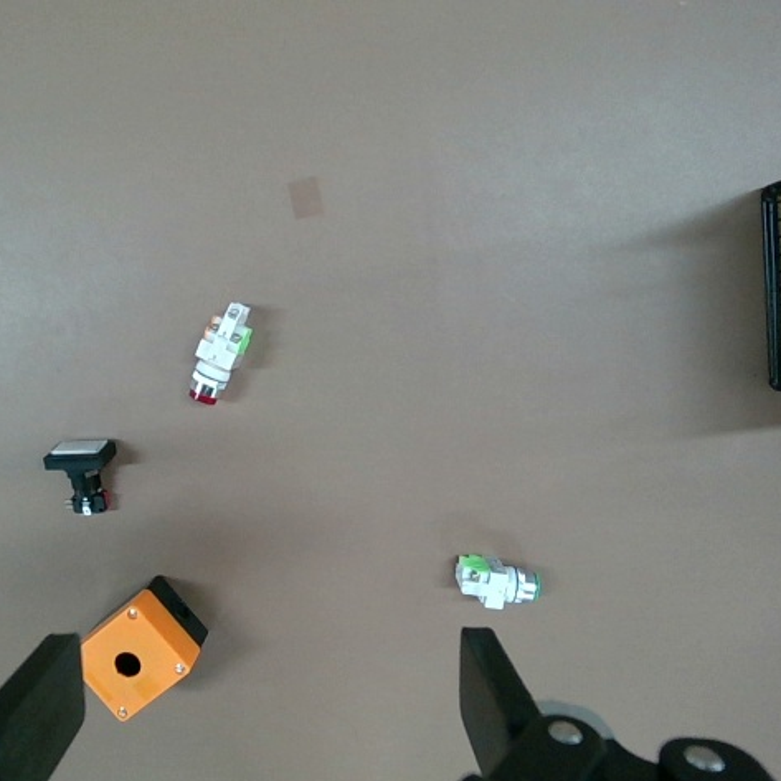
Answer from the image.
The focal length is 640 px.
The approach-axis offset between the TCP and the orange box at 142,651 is 0.32 m.
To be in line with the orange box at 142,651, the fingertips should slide 0.13 m to the left.
